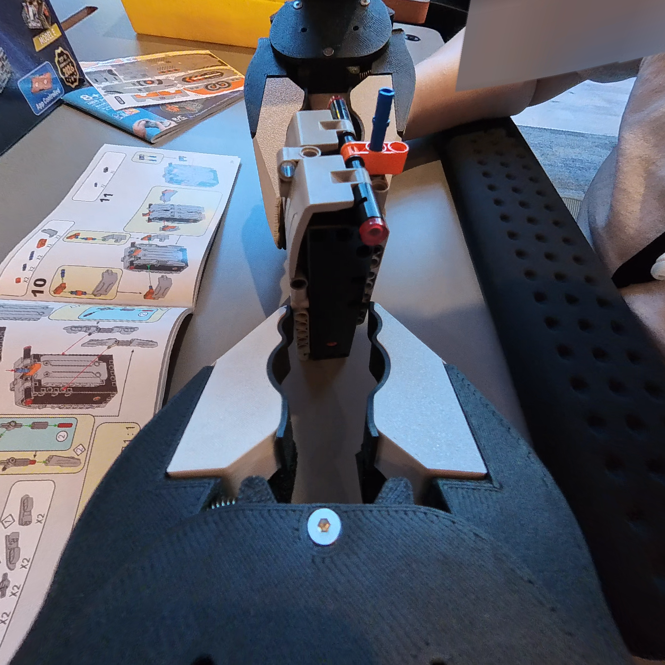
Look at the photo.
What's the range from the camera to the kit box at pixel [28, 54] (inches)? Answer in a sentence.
The kit box at pixel [28, 54] has a depth from the camera of 10.0 in.
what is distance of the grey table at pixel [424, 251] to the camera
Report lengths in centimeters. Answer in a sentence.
From the lens, the grey table at pixel [424, 251] is about 23.8 cm away.
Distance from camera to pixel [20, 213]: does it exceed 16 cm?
Yes
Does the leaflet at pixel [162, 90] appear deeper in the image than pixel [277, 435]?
Yes
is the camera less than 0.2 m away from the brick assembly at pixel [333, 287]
Yes
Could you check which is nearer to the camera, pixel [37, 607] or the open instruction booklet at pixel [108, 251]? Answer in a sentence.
Between pixel [37, 607] and the open instruction booklet at pixel [108, 251], the one that comes first in depth is pixel [37, 607].
